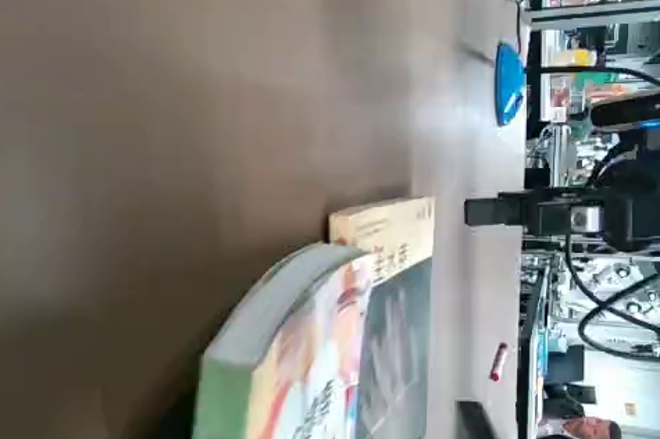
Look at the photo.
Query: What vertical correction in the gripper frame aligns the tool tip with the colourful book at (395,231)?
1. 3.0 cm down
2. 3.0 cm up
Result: 2.
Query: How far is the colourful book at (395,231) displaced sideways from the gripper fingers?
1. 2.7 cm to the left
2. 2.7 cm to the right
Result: 2.
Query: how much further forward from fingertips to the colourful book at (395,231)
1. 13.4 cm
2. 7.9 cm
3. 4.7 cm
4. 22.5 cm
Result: 4.
